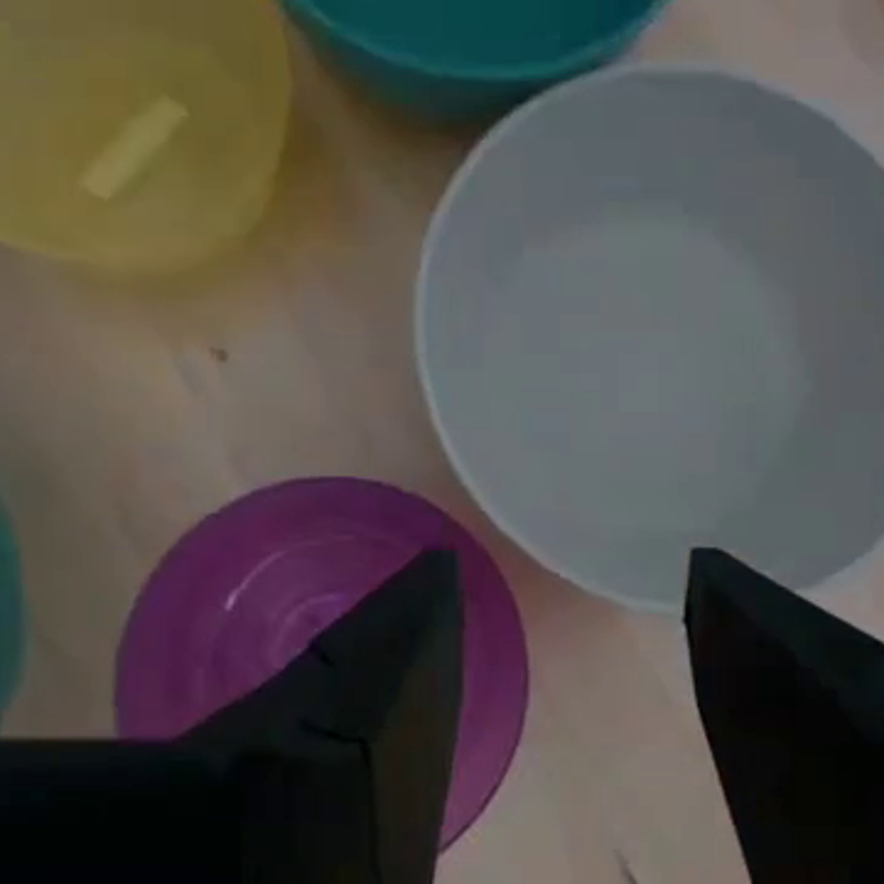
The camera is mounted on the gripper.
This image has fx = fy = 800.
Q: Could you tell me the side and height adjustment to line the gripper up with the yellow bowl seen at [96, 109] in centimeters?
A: left 15.2cm and up 6.9cm
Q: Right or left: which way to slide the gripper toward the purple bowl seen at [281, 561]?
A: left
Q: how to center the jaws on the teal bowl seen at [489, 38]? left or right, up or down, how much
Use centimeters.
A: left 1.0cm and up 9.4cm
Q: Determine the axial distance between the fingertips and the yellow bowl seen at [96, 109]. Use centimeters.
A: approximately 21.6cm
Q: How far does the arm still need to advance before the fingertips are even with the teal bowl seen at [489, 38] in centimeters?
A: approximately 23.9cm
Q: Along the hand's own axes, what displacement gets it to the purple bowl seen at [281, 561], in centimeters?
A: left 7.9cm, down 7.3cm and forward 13.8cm
